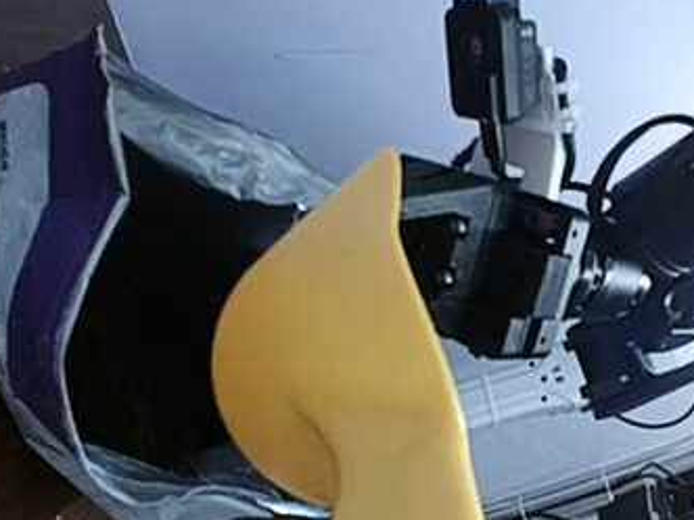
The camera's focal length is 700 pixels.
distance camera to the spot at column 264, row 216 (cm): 25.7
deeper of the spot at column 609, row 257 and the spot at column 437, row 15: spot at column 437, row 15
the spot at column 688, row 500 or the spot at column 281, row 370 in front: spot at column 281, row 370
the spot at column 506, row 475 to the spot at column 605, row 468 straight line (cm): 12.7
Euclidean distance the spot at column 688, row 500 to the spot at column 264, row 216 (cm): 76.9
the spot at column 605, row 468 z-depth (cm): 82.6
